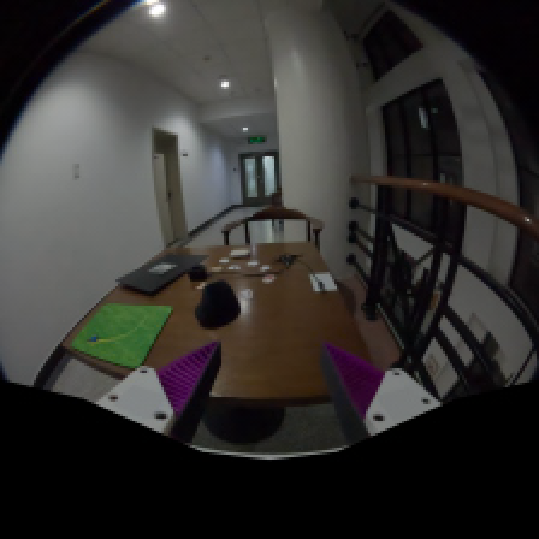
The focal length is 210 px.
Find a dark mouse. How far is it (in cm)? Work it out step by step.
Position in the image: (220, 306)
Edges: (195, 315), (234, 296)
Span in pixels = sqrt((234 - 195)^2 + (315 - 296)^2) = 43 px
Physical span ≈ 9.3 cm
Distance from the camera = focal length * physical span / span in pixels = 210 * 9.3 / 43 = 45.4 cm
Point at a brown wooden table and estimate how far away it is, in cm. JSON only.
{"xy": [270, 338], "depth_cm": 37.3}
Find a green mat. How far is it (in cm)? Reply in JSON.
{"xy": [119, 333], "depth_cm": 36.9}
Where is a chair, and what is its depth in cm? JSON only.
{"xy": [280, 215], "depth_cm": 148.3}
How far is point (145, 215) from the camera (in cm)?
245.6
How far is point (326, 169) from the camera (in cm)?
145.7
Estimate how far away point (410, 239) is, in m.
3.542
